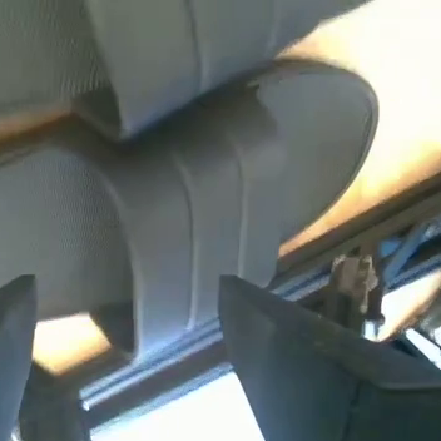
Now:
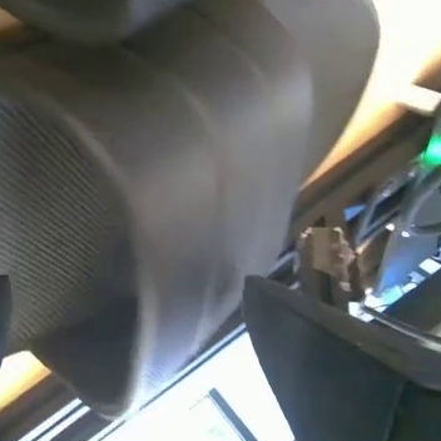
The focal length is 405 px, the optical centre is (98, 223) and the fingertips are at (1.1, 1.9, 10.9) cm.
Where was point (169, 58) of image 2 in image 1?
[172, 136]
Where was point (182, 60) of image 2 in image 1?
[179, 138]
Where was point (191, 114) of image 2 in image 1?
[175, 172]
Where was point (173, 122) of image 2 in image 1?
[162, 177]
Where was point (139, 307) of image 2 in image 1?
[134, 290]
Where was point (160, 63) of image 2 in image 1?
[163, 140]
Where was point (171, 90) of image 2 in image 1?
[164, 158]
